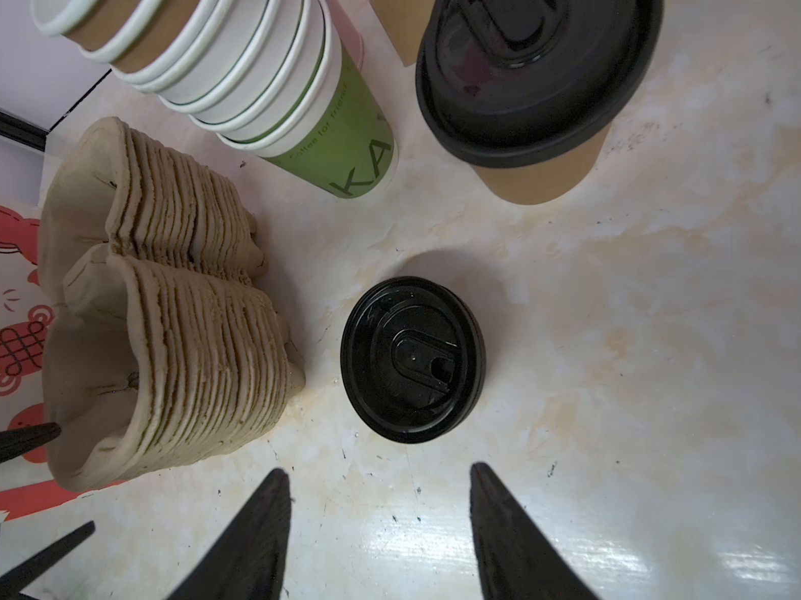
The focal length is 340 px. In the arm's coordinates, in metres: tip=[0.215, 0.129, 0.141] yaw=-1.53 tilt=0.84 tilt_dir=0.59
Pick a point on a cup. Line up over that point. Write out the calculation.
Cup: pixel (332, 142)
Where the gripper would land: (491, 428)
Offset right in the picture ≈ -0.061 m
Offset up in the picture ≈ 0.152 m
Picture right, in the arm's axes = (cos(yaw), sin(yaw)) = (cos(-1.53), sin(-1.53)) = (0.041, -0.999)
Picture up, in the arm's axes = (-sin(yaw), cos(yaw)) = (0.999, 0.041)
Move = offset right * picture right + offset up * picture up = -0.061 * (0.041, -0.999) + 0.152 * (0.999, 0.041) = (0.149, 0.067) m
Target = tip + move = (0.215, 0.129) + (0.149, 0.067) = (0.364, 0.196) m
Length of the move = sqrt(0.149^2 + 0.067^2) = 0.163 m
Lined up already (within 0.02 m)? 0.163 >= 0.02, so no
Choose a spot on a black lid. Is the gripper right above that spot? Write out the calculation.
Black lid: pixel (413, 360)
Where the gripper would land: (491, 428)
Offset right in the picture ≈ -0.041 m
Offset up in the picture ≈ 0.038 m
Picture right, in the arm's axes = (cos(yaw), sin(yaw)) = (cos(-1.53), sin(-1.53)) = (0.041, -0.999)
Picture up, in the arm's axes = (-sin(yaw), cos(yaw)) = (0.999, 0.041)
Move = offset right * picture right + offset up * picture up = -0.041 * (0.041, -0.999) + 0.038 * (0.999, 0.041) = (0.036, 0.043) m
Target = tip + move = (0.215, 0.129) + (0.036, 0.043) = (0.251, 0.172) m
Length of the move = sqrt(0.036^2 + 0.043^2) = 0.056 m
Lined up (within 0.02 m)? 0.056 >= 0.02, so no
